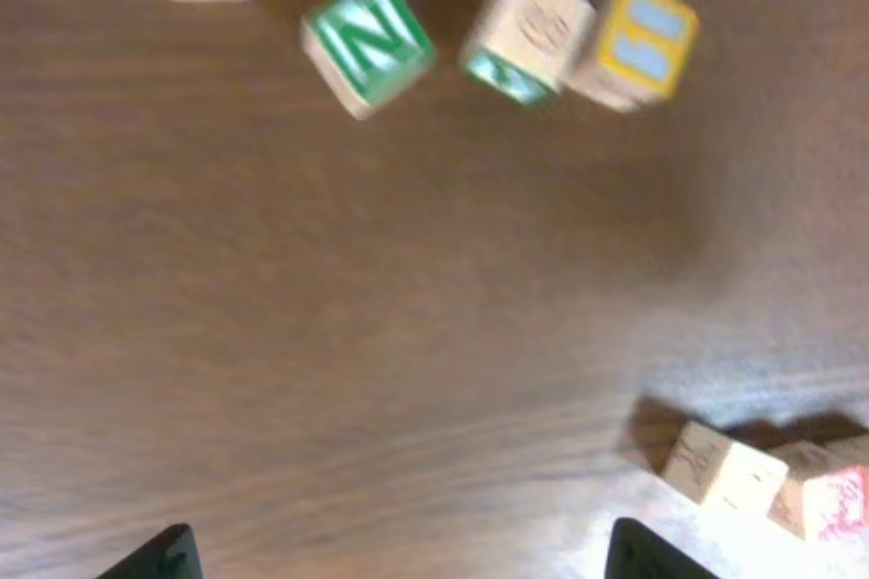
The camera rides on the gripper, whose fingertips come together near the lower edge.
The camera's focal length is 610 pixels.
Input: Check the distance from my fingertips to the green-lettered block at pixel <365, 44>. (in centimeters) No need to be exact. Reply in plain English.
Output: Right now, the green-lettered block at pixel <365, 44> is 16 cm from the gripper tips.
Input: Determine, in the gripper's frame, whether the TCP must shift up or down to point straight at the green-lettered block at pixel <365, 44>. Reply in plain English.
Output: In the gripper's own frame, the vertical direction toward the green-lettered block at pixel <365, 44> is up.
